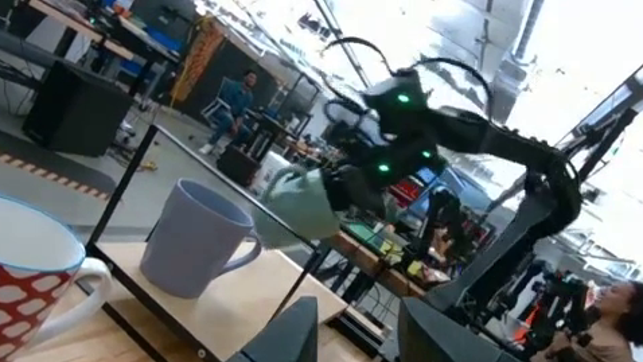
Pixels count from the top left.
left or right to line up w/ the lavender-blue mug? Left
left or right to line up w/ the white handle at pixel (59, 324)? Left
remaining fingertip advance to the white handle at pixel (59, 324)? 16.9 centimetres
How far forward until the jaws are level with the lavender-blue mug? 29.4 centimetres
